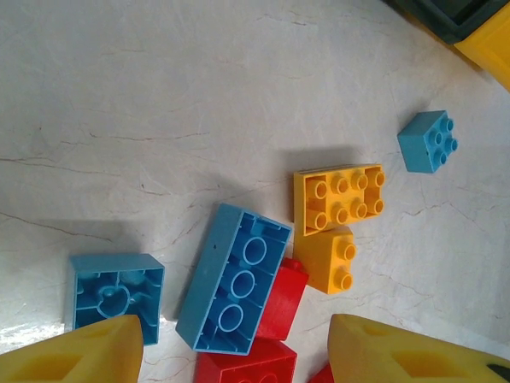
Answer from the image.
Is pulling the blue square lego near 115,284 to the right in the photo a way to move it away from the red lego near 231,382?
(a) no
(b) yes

a

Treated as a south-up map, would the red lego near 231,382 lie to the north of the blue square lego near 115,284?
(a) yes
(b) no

a

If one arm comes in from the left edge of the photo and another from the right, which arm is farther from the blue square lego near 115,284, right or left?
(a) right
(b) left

a

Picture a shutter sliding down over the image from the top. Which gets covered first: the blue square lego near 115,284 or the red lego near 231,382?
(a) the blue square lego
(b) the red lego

a

